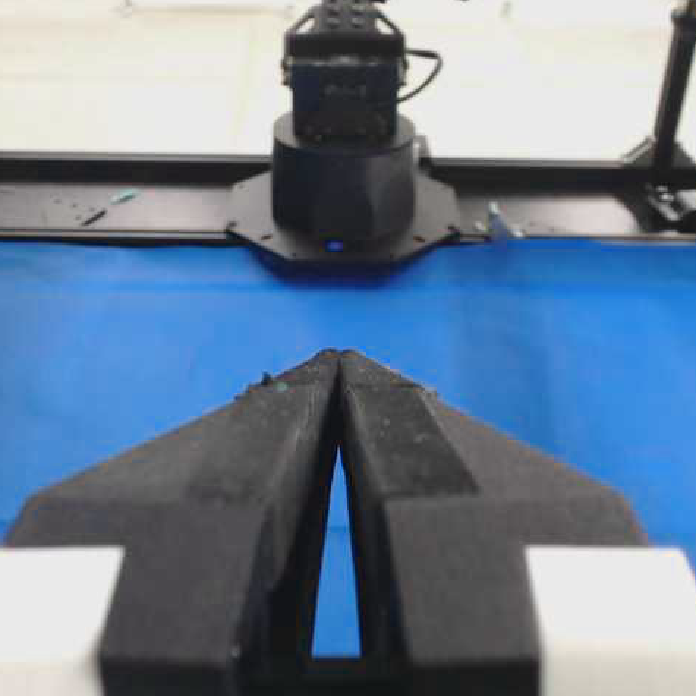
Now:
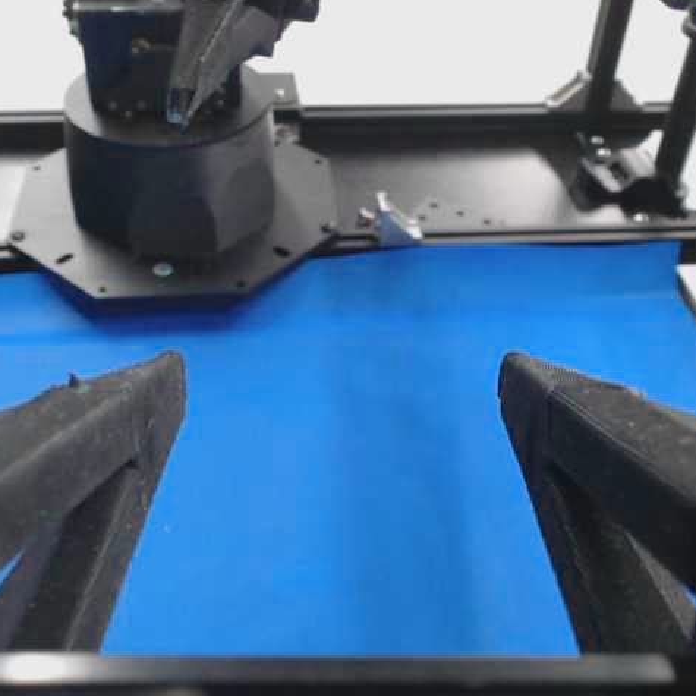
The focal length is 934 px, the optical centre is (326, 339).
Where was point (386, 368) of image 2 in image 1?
[494, 316]
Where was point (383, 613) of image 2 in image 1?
hidden
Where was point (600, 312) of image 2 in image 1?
[656, 292]
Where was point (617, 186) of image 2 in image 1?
[676, 216]
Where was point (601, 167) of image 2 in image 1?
[664, 204]
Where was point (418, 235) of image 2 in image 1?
[520, 235]
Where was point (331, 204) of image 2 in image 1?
[456, 213]
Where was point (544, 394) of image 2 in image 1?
on the gripper
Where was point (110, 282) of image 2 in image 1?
[299, 250]
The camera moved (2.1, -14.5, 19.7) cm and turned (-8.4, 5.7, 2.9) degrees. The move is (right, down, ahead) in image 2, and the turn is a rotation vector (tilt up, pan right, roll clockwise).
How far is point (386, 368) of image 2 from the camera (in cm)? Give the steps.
Match in image 1: (494, 316)
Lens distortion: small
Without the rotation = (494, 316) rotated by (8.4, -5.7, -2.9) degrees = (396, 172)
Parallax in y = 172 - 368 = -196 px
Pixels from centre = 172 - 339 = -167 px
Depth = (focal length * move down - pixels from centre * move ahead) / parallax = (934 * (-14.5) - (-167) * 19.7) / (-196) = (-13543 - (-3289.9)) / (-196) = -10253.1 / (-196) = 52.3 cm
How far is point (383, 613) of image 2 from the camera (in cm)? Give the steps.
Match in image 1: hidden, so can't triangulate
Depth by eye ~ 41.1 cm
